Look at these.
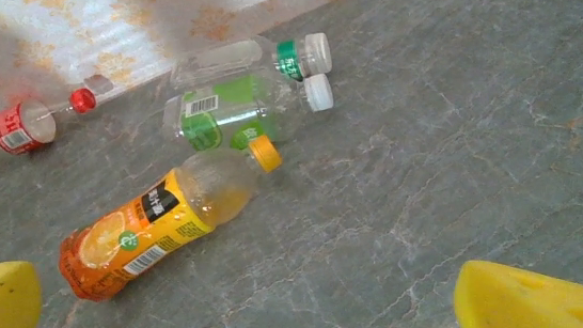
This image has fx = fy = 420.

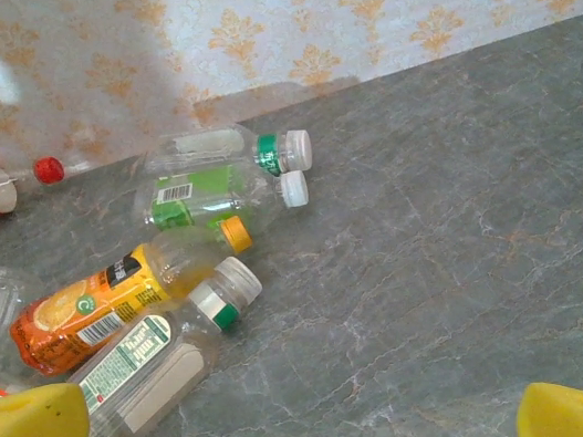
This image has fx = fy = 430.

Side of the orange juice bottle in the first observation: left.
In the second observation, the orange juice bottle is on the left.
